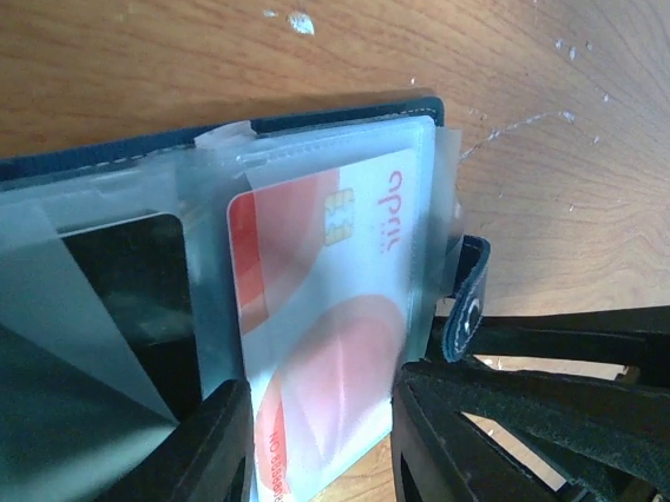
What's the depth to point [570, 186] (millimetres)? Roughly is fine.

207

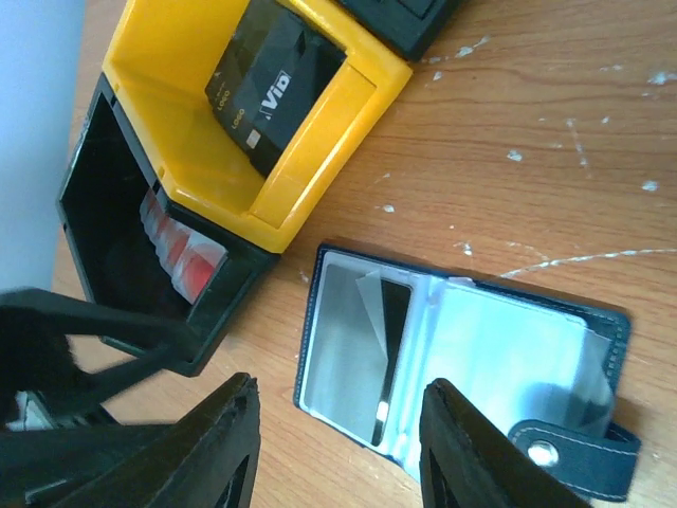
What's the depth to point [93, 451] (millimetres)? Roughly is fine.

122

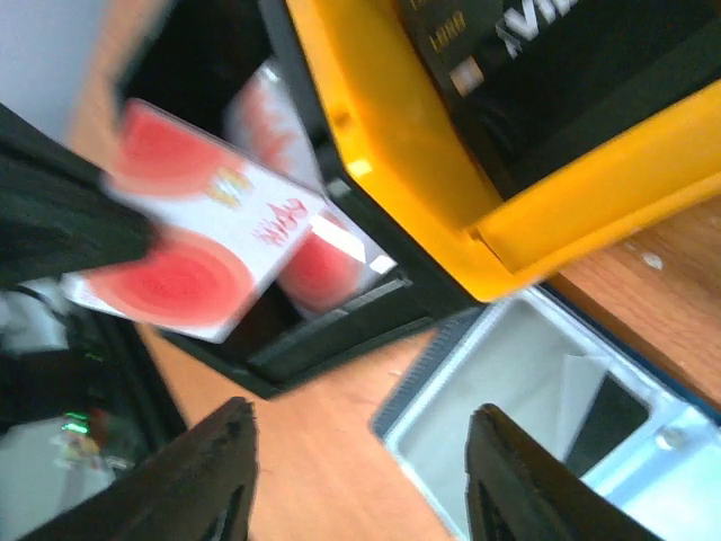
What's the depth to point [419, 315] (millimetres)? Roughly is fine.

158

